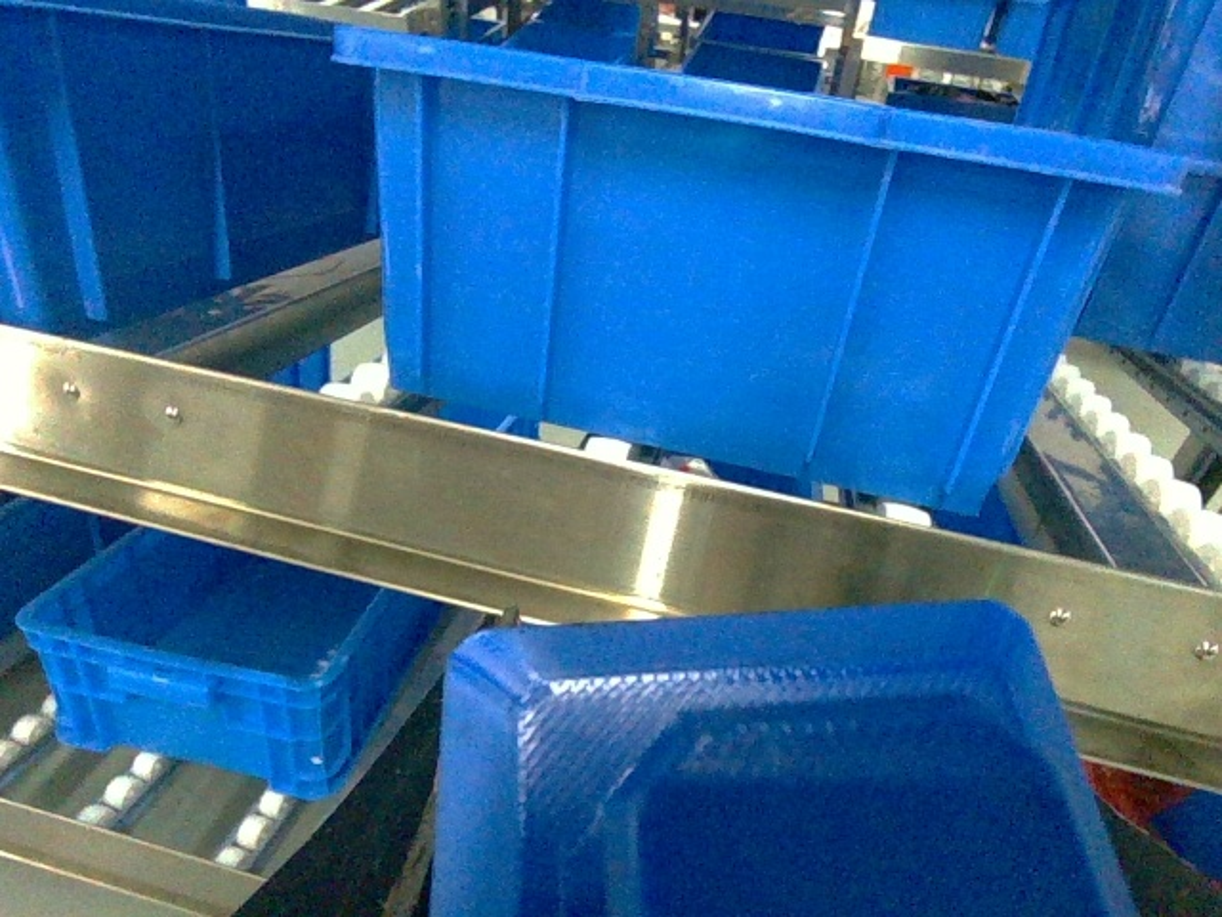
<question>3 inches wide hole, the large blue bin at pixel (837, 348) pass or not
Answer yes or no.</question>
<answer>No.</answer>
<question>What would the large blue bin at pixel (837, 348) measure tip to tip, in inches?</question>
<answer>That's around 12.1 inches.</answer>
